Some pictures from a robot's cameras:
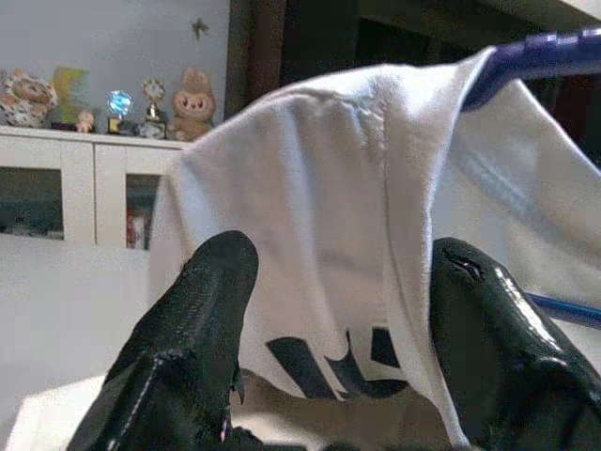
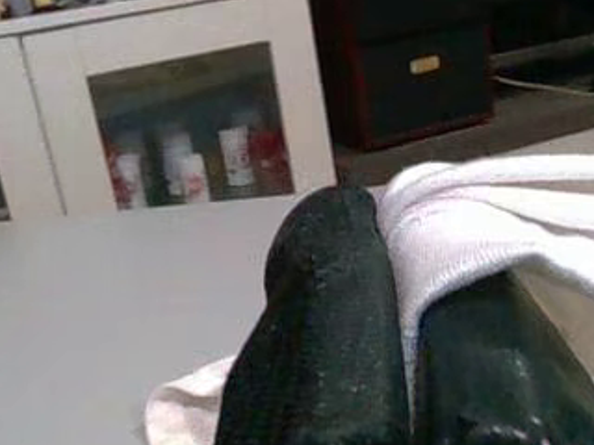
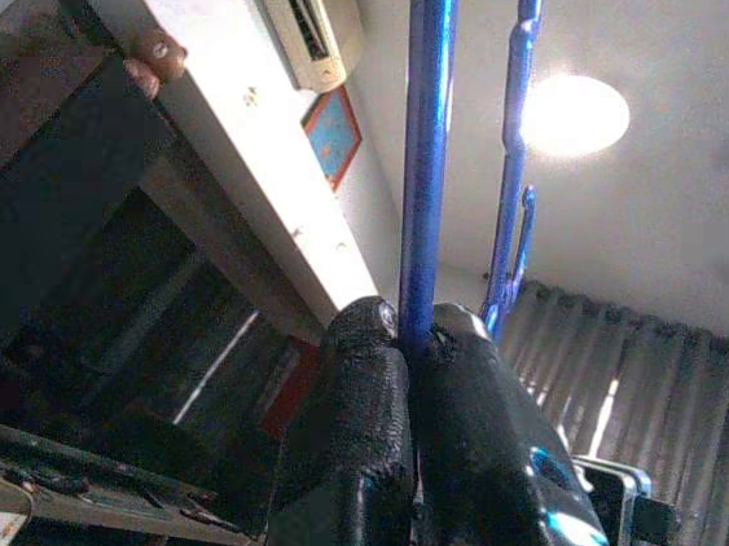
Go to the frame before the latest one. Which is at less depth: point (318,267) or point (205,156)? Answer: point (318,267)
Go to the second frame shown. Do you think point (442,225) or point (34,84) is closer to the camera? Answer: point (442,225)
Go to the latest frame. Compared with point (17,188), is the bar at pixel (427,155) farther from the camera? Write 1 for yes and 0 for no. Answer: 0
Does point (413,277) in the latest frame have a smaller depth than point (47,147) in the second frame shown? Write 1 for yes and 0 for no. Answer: 1
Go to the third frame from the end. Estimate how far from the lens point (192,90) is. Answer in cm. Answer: approx. 108.9 centimetres
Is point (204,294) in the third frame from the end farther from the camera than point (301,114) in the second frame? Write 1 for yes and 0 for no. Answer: 0
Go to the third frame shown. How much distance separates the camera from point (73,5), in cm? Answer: approx. 116.4 centimetres
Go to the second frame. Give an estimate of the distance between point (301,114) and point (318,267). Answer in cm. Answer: approx. 94.1 centimetres
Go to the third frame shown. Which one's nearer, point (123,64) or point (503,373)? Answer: point (503,373)
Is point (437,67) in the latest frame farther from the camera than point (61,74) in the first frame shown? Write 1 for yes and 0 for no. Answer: 0
